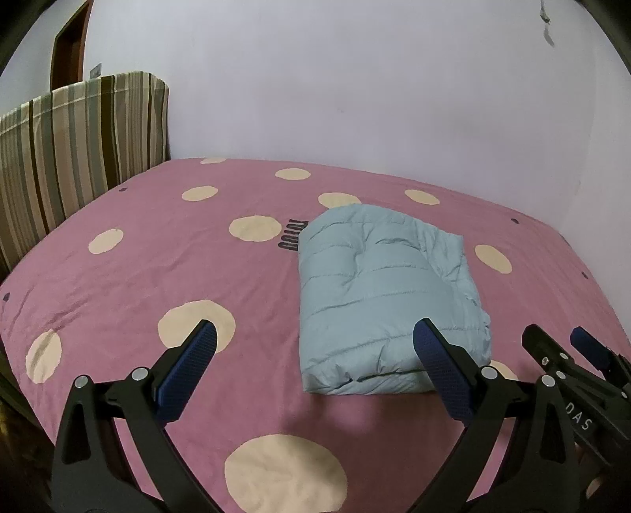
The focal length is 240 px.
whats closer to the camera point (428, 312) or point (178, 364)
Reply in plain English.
In the comparison between point (428, 312) and point (178, 364), the closer to the camera is point (178, 364).
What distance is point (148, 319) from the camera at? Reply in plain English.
Point (148, 319) lies at roughly 0.275 m from the camera.
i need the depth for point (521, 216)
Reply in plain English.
In camera coordinates, point (521, 216) has a depth of 0.685 m.
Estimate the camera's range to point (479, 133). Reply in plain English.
Seen from the camera, point (479, 133) lies at a depth of 0.608 m.
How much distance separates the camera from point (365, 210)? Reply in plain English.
Point (365, 210) lies at roughly 0.383 m from the camera.
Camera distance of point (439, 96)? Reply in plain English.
The depth of point (439, 96) is 0.589 m.
